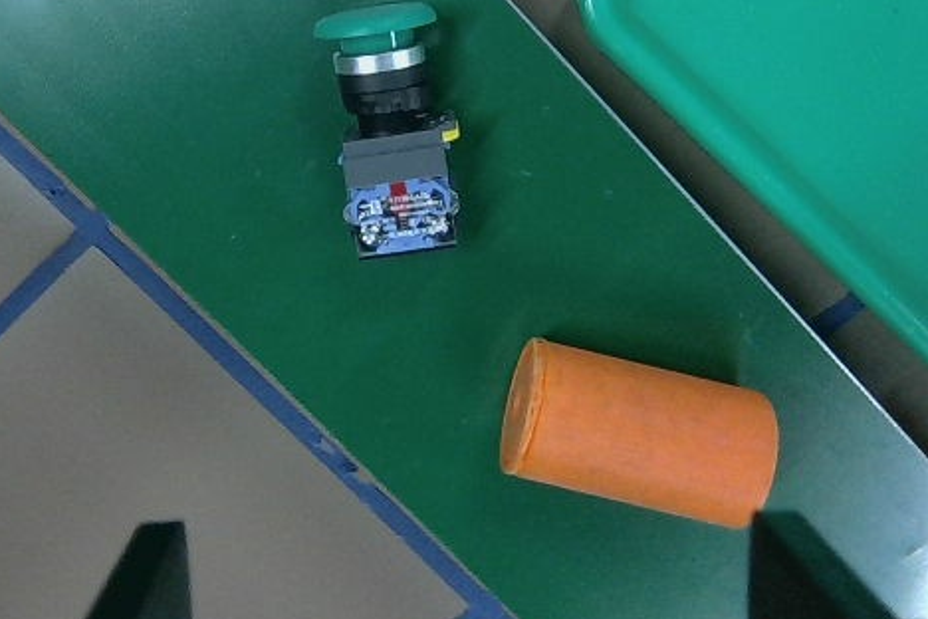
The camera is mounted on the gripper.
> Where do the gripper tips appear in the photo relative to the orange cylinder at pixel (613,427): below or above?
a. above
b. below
b
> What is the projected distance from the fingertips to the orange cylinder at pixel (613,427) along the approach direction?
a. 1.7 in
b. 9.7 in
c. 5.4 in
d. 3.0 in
c
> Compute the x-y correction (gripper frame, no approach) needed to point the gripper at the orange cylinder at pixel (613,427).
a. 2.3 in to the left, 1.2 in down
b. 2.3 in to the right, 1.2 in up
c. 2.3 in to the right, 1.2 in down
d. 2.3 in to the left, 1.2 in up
c
